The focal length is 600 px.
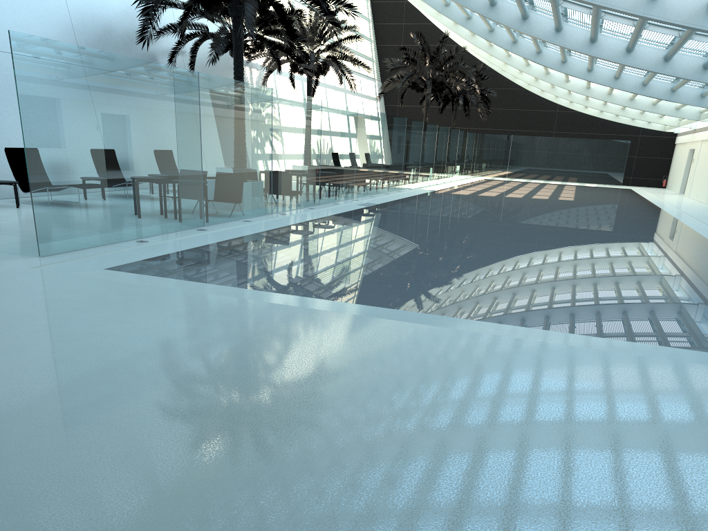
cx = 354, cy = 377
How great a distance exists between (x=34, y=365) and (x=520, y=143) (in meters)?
39.5

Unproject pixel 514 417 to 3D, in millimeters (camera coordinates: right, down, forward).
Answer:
(1052, 264, 3944)

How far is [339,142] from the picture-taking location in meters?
17.1

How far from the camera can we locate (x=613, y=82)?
2115 cm

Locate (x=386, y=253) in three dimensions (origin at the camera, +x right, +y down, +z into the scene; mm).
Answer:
(532, -2056, 9971)

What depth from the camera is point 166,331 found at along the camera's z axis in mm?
5286

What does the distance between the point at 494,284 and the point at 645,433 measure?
14.9ft

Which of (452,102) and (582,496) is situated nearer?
(582,496)

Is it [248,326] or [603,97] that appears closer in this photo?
[248,326]

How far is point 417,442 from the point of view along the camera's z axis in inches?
139

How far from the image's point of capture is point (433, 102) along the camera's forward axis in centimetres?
4073

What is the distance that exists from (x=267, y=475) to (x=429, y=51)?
100 ft

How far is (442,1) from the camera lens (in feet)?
70.6

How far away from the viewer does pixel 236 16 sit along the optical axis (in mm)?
13278

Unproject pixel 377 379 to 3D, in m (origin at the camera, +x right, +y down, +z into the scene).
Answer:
(0.17, 0.01, 4.47)

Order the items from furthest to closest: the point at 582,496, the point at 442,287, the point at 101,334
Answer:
the point at 442,287 → the point at 101,334 → the point at 582,496

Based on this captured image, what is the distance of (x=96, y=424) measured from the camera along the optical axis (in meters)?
3.55

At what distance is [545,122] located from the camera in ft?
128

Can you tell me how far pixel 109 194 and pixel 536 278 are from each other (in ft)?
21.0

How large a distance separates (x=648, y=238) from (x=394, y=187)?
450 inches

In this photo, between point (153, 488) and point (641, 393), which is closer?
point (153, 488)

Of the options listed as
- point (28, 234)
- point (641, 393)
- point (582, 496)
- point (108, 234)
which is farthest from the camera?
point (28, 234)

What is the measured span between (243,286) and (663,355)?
4580mm
